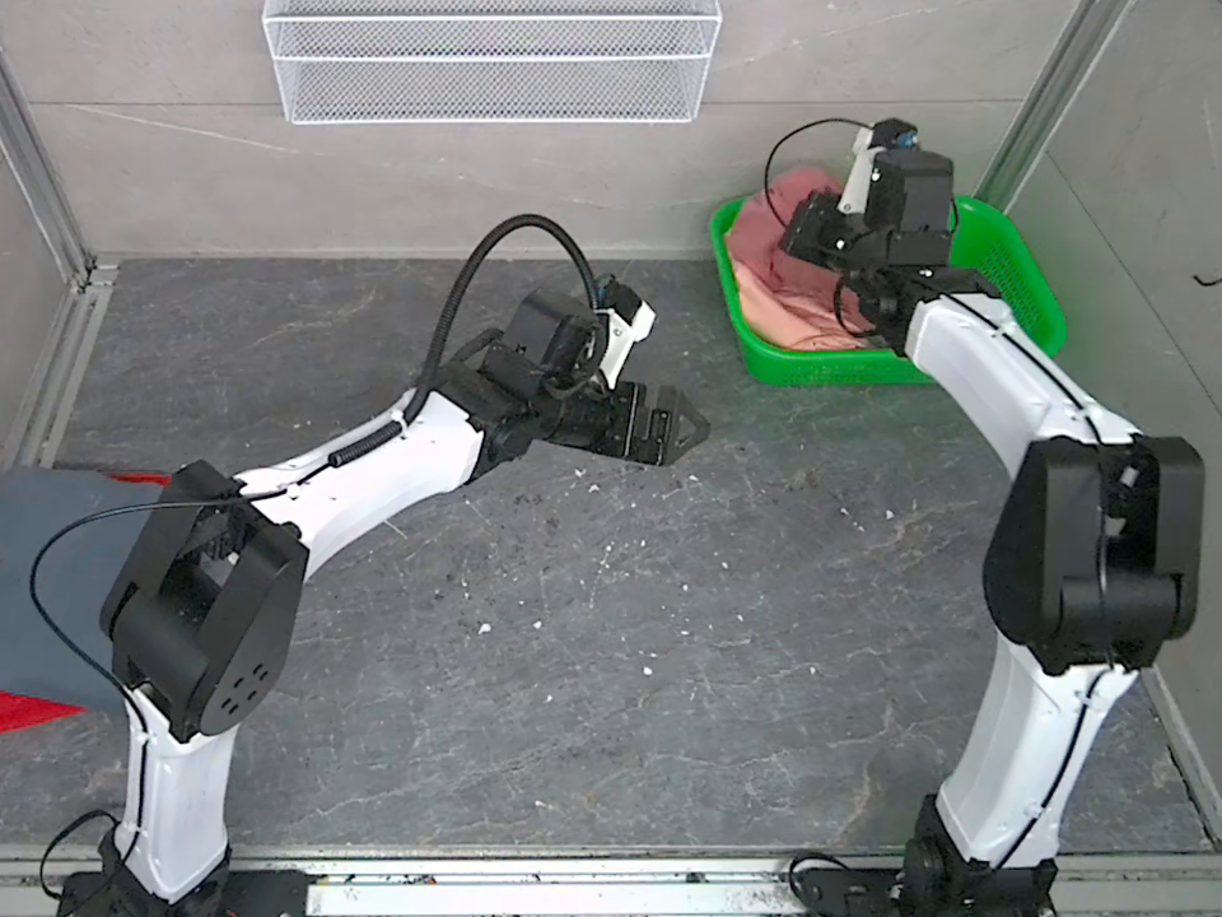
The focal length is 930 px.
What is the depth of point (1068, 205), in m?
1.055
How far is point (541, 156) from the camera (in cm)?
114.7
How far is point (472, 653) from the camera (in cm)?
90.2
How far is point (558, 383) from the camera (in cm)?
75.2
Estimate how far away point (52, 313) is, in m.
1.231
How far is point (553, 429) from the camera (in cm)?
74.9
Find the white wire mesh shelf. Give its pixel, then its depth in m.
(427, 51), 0.955 m
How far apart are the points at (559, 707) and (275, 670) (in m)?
0.409
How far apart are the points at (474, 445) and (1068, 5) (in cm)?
84.7
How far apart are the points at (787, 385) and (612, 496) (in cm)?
26.4
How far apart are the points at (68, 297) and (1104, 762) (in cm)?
127.2
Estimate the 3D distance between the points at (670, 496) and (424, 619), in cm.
29.9
